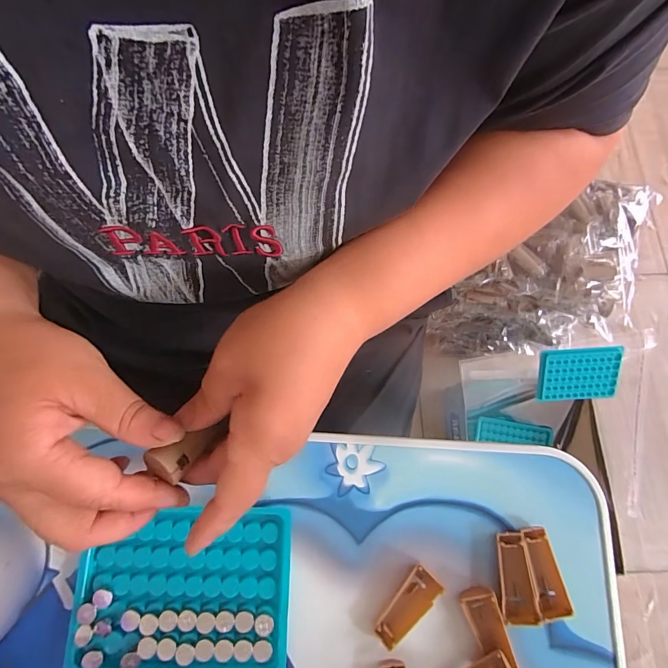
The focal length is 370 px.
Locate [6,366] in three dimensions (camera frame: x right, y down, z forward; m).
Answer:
(-0.146, 0.014, 0.166)

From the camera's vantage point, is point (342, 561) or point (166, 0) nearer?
point (166, 0)

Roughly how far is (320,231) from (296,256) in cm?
2.1

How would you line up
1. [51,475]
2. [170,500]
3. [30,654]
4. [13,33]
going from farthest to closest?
[30,654], [170,500], [51,475], [13,33]

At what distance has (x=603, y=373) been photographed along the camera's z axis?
621 millimetres

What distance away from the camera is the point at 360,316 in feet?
0.625

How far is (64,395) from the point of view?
0.569 feet

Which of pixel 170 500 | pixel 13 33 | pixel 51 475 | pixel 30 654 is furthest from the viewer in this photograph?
pixel 30 654

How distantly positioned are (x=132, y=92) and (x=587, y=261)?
617 mm

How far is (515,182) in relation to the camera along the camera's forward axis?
0.211m

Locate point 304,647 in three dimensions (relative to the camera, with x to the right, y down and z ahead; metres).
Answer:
(-0.018, 0.193, 0.230)

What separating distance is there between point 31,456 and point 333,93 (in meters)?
0.191

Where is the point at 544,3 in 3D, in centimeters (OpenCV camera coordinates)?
(7.3, -11.4, 12.9)

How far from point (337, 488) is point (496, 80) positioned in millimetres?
240

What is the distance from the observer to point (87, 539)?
17.9cm

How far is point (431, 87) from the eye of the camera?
153 mm

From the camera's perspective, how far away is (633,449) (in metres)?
0.607

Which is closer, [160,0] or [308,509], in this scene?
[160,0]

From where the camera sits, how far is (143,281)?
0.217 m

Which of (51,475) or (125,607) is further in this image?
(125,607)

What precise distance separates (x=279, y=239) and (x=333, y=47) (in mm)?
83

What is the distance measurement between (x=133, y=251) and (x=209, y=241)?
42 millimetres

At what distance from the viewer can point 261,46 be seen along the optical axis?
137 mm
